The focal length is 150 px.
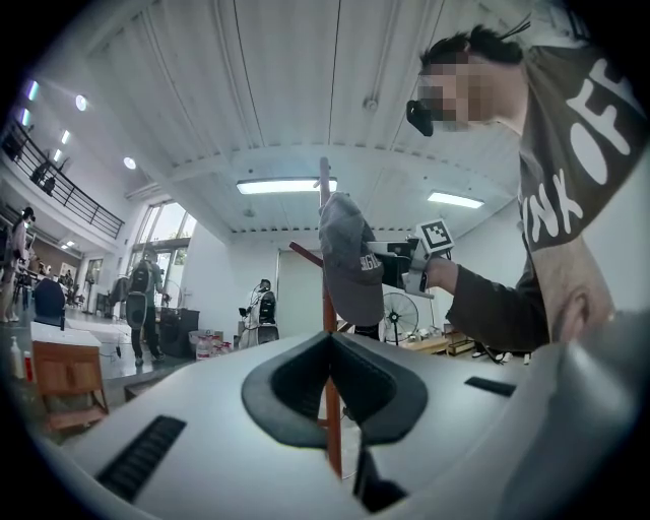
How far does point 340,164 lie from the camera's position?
5.772 feet

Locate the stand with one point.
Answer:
(326,193)

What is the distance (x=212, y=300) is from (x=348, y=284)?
364.9 cm

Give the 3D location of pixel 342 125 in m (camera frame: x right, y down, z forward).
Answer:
(0.164, -1.377, 1.281)

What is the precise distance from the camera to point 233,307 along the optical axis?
9.276 feet

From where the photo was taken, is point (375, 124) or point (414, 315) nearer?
point (375, 124)

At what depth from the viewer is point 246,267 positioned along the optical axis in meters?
3.111

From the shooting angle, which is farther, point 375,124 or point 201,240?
point 201,240

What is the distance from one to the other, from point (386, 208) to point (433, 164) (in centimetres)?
114.3

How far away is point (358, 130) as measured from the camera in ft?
4.376

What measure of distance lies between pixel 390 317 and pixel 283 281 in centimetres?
219.7

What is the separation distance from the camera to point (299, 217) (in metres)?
2.902

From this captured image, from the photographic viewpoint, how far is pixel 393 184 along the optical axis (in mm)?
2086

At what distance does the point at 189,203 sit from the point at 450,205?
183.00 inches

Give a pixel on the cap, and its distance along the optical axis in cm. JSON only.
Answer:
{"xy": [351, 264], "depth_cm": 25.0}

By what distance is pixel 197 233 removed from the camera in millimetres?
3206

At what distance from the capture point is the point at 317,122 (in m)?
1.244

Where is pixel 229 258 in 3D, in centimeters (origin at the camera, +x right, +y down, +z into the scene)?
(-220.4, -1.0, 312.0)

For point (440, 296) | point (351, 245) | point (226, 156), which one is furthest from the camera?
point (440, 296)
